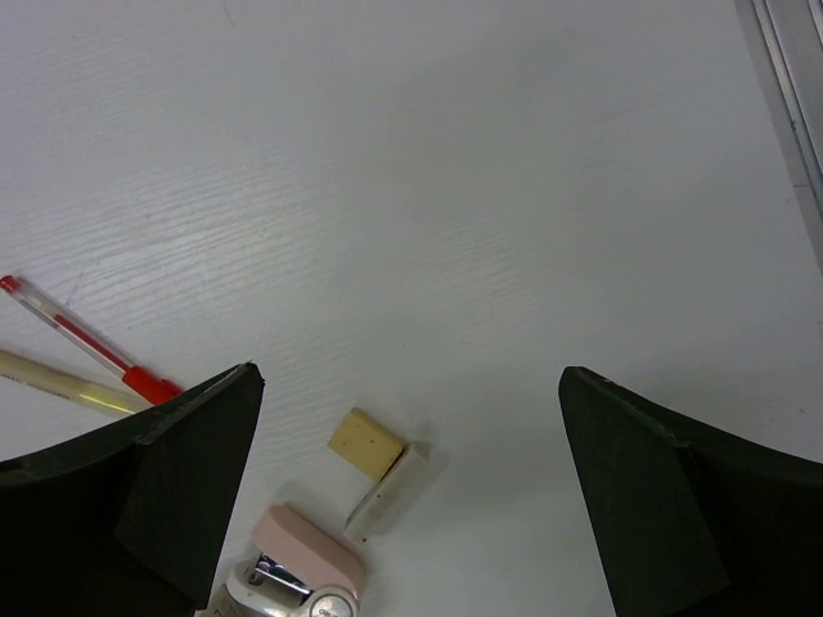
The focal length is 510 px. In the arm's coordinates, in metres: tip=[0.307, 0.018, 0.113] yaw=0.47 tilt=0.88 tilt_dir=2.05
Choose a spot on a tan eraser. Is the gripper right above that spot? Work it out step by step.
Tan eraser: pixel (367, 441)
Where the gripper would land: (412, 353)
Gap right in the picture ≈ -0.023 m
Gap up in the picture ≈ -0.042 m
Picture right, in the arm's axes = (cos(yaw), sin(yaw)) = (cos(0.47), sin(0.47)) = (0.892, 0.453)
Picture up, in the arm's axes = (-sin(yaw), cos(yaw)) = (-0.453, 0.892)
Move = gap right × picture right + gap up × picture up = -0.023 × (0.892, 0.453) + (-0.042) × (-0.453, 0.892) = (-0.001, -0.048) m
New position = tip + move = (0.307, 0.018) + (-0.001, -0.048) = (0.306, -0.030) m
Length of the move = √((-0.001)² + (-0.048)²) = 0.048 m
Lined up (within 0.02 m)? 0.048 ≥ 0.02, so no
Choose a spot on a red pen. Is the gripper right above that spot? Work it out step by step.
Red pen: pixel (90, 341)
Where the gripper would land: (412, 353)
Gap right in the picture ≈ -0.167 m
Gap up in the picture ≈ 0.006 m
Picture right, in the arm's axes = (cos(yaw), sin(yaw)) = (cos(0.47), sin(0.47)) = (0.892, 0.453)
Picture up, in the arm's axes = (-sin(yaw), cos(yaw)) = (-0.453, 0.892)
Move = gap right × picture right + gap up × picture up = -0.167 × (0.892, 0.453) + 0.006 × (-0.453, 0.892) = (-0.152, -0.070) m
New position = tip + move = (0.307, 0.018) + (-0.152, -0.070) = (0.155, -0.052) m
Length of the move = √((-0.152)² + (-0.070)²) = 0.167 m
Lined up (within 0.02 m)? 0.167 ≥ 0.02, so no
